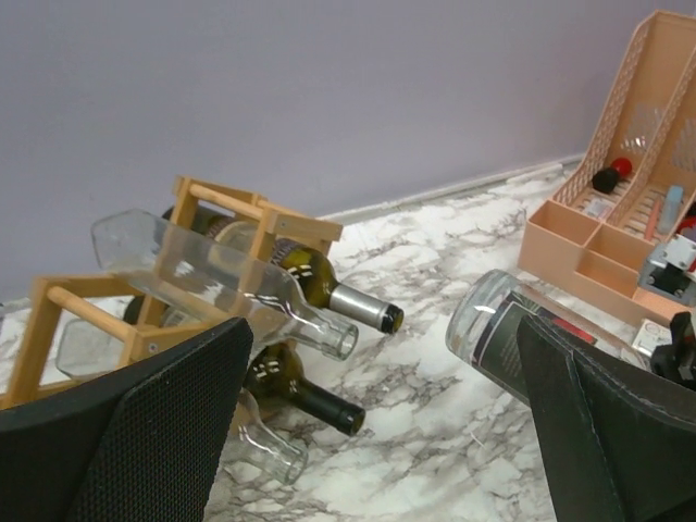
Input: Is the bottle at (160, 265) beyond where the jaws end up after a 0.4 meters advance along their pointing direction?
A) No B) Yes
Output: A) No
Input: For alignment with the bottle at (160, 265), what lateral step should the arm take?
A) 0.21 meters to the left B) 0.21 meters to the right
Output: A) 0.21 meters to the left
